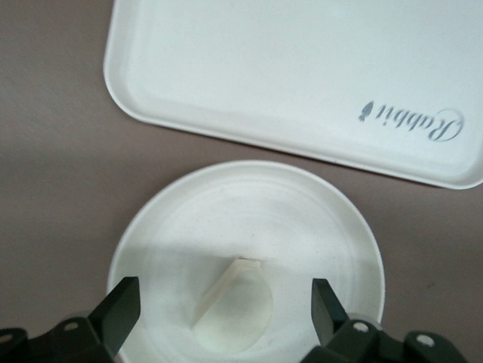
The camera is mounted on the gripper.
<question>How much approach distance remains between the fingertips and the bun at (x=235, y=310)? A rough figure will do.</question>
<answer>The bun at (x=235, y=310) is 0.04 m ahead.</answer>
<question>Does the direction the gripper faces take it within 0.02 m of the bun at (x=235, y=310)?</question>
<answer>no</answer>
